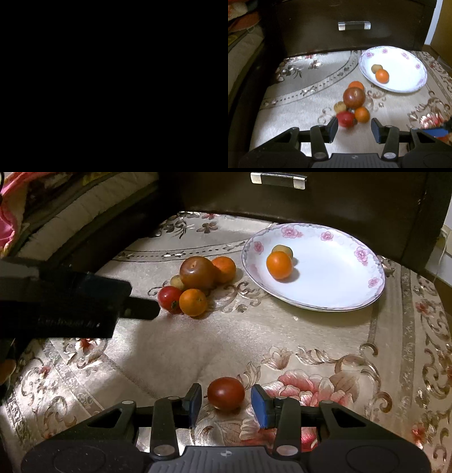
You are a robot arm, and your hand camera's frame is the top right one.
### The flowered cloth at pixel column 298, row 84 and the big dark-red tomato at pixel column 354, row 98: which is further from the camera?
The flowered cloth.

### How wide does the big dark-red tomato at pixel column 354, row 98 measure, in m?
0.04 meters.

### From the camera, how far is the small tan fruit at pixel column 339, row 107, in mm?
215 millimeters.

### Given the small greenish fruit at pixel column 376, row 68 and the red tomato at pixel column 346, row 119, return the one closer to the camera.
The red tomato.

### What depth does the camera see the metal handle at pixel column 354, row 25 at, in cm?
28 centimeters.

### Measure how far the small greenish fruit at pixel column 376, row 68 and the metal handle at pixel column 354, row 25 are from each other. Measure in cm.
13 centimeters.

